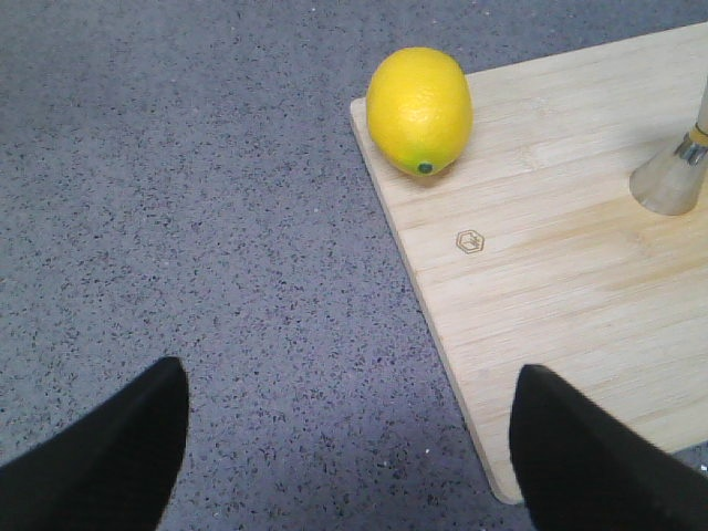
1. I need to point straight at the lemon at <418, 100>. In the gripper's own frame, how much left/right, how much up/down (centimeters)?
right 4.0; up 3.9
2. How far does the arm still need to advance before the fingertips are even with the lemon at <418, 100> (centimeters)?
22.2
